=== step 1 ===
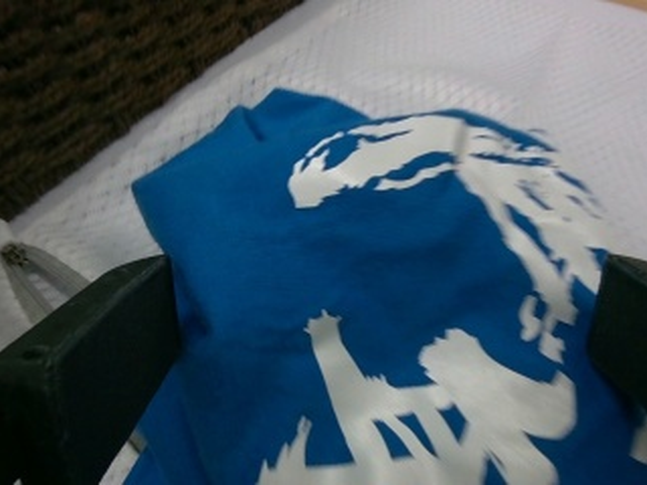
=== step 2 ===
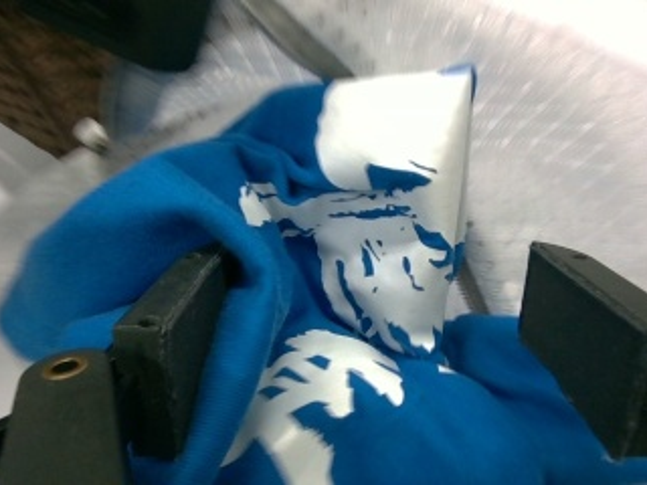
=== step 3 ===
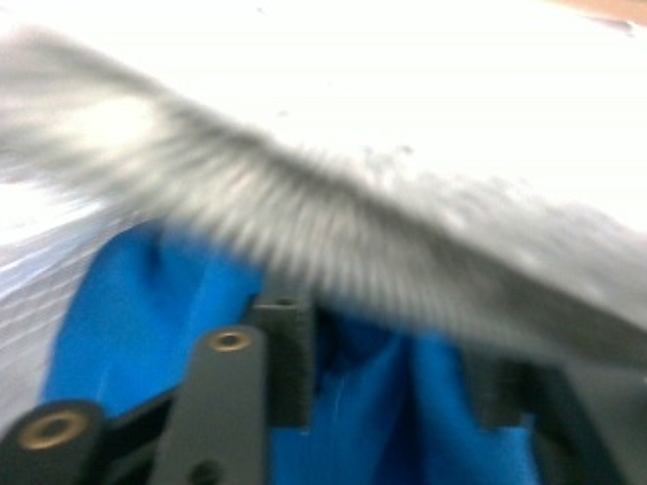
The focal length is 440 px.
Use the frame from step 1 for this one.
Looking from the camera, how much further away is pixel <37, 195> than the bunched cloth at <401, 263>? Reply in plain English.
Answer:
Subtracting the depth of the bunched cloth at <401, 263> from that of pixel <37, 195> gives 0.088 meters.
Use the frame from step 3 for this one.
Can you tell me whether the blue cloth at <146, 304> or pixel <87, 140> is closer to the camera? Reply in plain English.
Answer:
When the blue cloth at <146, 304> and pixel <87, 140> are compared by distance to the camera, the closer is pixel <87, 140>.
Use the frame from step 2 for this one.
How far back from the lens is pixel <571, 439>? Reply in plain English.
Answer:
The range from the camera to pixel <571, 439> is 0.082 meters.
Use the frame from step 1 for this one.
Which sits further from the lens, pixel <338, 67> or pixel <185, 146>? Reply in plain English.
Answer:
Of pixel <185, 146> and pixel <338, 67>, the one with the larger depth is pixel <338, 67>.
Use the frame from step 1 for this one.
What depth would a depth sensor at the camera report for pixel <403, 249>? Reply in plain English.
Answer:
The camera is separated from pixel <403, 249> by 0.106 meters.
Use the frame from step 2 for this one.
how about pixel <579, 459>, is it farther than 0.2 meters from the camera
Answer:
no
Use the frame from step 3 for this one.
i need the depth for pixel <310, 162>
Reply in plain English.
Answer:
The depth at pixel <310, 162> is 0.067 meters.
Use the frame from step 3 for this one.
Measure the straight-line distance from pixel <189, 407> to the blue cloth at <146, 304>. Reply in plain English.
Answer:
Pixel <189, 407> and the blue cloth at <146, 304> are 0.089 meters apart.
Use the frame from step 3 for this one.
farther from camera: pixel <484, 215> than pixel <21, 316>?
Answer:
no
